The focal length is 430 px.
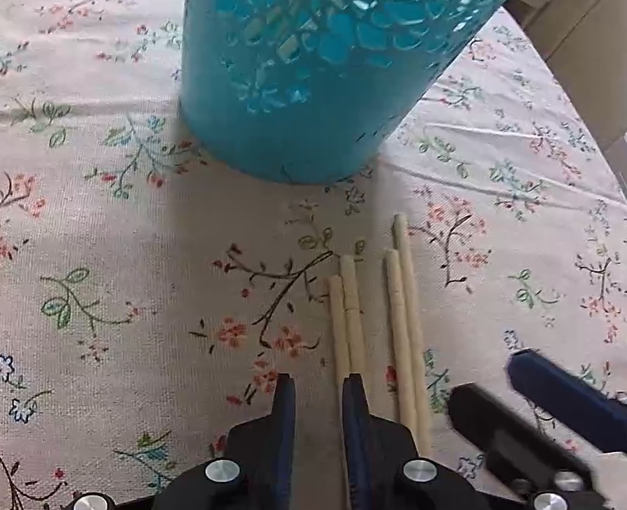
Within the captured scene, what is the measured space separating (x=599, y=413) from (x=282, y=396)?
0.358 ft

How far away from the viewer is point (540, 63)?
0.35 m

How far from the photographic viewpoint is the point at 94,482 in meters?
0.10

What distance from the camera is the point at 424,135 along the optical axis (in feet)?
0.75

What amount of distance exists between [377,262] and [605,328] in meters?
0.15

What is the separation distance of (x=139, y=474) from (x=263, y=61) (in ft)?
0.43

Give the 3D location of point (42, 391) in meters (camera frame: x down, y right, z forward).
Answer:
(0.041, -0.084, 0.108)

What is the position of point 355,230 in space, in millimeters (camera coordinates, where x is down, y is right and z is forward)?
(-10, 18, 179)

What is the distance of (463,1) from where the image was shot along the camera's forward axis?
0.10 meters

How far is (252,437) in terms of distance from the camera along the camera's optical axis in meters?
0.09

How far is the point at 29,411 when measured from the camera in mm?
104

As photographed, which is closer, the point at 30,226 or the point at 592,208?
the point at 30,226

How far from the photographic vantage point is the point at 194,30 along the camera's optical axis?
133mm

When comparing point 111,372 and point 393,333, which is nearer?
point 111,372

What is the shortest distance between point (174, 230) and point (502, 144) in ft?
0.68

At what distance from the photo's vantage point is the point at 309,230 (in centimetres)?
17.1

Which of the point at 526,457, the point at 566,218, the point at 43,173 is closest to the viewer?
the point at 526,457

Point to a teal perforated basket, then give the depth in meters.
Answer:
[337, 0], 0.100 meters
